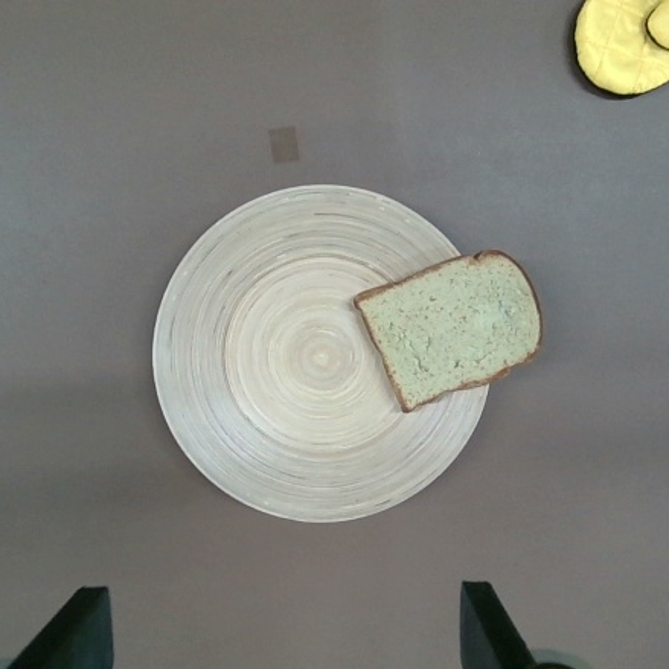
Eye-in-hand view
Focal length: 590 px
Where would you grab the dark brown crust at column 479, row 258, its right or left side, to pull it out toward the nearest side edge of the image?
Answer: right
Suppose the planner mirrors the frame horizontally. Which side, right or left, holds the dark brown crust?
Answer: left
